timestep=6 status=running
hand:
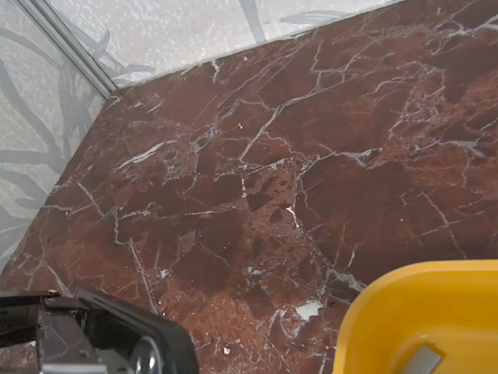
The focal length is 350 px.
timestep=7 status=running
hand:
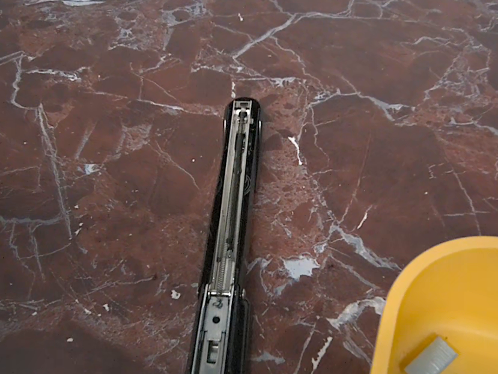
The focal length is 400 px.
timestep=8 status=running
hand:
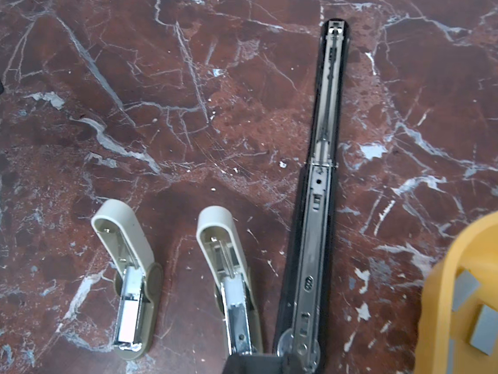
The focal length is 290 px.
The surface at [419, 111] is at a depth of 259 millimeters.
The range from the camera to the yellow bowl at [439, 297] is 144 millimeters.
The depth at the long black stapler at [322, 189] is 218 millimeters.
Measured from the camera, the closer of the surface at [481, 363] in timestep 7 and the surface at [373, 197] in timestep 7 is the surface at [481, 363] in timestep 7.
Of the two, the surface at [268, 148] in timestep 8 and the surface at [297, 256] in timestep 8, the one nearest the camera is the surface at [297, 256] in timestep 8.
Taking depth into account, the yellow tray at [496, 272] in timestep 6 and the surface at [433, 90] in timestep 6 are 218 millimeters apart.
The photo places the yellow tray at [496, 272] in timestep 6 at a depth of 184 millimeters.
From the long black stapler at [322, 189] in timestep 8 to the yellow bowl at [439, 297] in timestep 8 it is 99 millimeters.
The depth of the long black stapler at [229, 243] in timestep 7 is 232 millimeters.
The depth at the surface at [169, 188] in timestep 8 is 270 millimeters.
